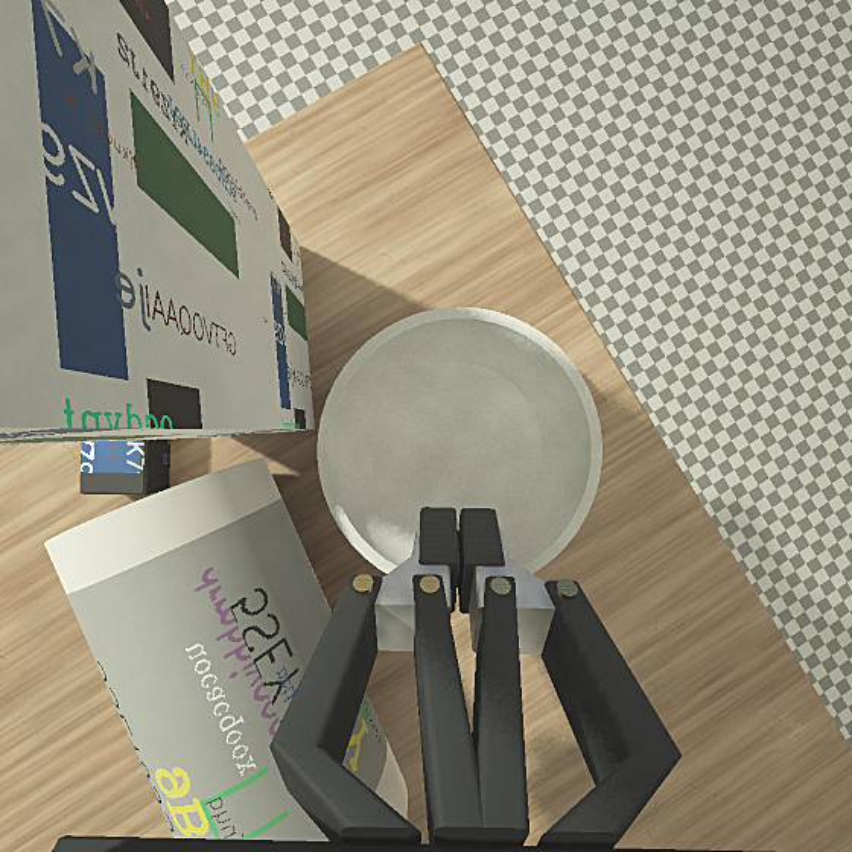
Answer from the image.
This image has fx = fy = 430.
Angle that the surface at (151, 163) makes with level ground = 90°
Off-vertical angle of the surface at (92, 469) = 90°
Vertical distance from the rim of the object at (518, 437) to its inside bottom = 0.016 meters
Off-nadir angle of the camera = 3°
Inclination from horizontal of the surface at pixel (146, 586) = 8°
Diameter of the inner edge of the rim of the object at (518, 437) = 0.095 meters
